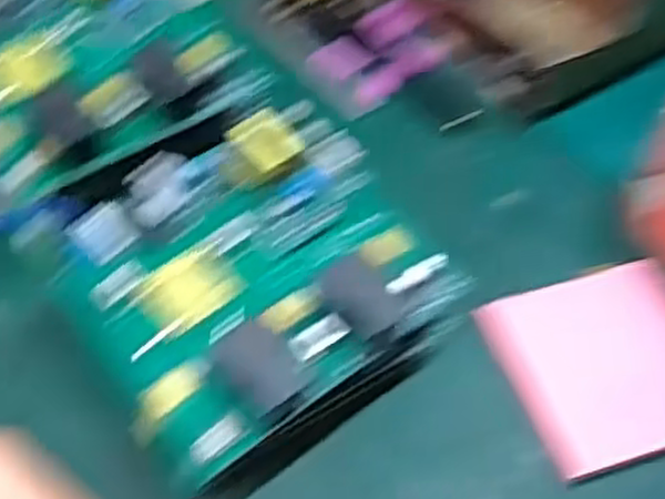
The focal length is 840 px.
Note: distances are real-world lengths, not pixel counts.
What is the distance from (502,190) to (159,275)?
203 millimetres

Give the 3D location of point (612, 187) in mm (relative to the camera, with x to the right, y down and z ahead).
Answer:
(147, -32, 465)

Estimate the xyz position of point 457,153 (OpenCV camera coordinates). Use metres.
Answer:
(0.064, -0.050, 0.453)

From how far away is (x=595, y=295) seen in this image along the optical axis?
39.4 cm

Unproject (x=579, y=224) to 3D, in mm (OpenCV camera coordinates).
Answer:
(127, -12, 453)

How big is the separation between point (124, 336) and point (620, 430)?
208 mm

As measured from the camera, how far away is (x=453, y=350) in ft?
1.258

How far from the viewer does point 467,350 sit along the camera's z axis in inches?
15.13

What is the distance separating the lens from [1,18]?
384 millimetres

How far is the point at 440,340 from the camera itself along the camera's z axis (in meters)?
0.384

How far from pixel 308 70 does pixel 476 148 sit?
103 millimetres

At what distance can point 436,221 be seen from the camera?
432 mm

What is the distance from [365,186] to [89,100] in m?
0.129

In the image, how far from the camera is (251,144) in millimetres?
343

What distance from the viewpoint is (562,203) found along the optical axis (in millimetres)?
452

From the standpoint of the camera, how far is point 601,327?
0.386 m

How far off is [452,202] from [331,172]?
102 mm
